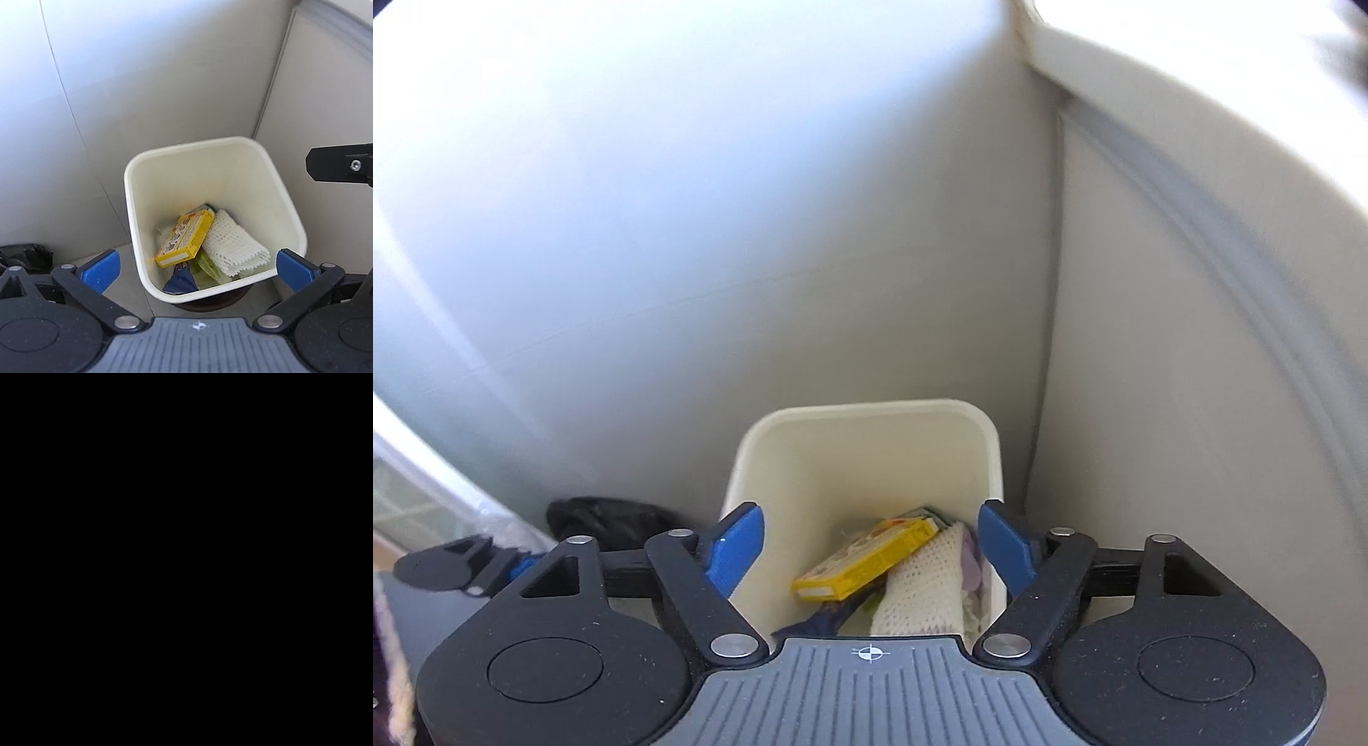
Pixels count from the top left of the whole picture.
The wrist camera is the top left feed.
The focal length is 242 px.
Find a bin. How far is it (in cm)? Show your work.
Position in the image: (135, 201)
Edges: (131, 235), (290, 197)
Apparent span = √((290 - 131)² + (235 - 197)²) = 163 px
Actual span ≈ 22.5 cm
Distance = focal length × actual span / apparent span = 242 × 22.5 / 163 = 33.4 cm
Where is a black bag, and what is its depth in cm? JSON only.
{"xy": [10, 260], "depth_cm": 44.3}
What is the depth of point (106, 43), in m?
0.238
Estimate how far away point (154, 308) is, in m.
0.596
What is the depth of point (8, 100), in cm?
22.3
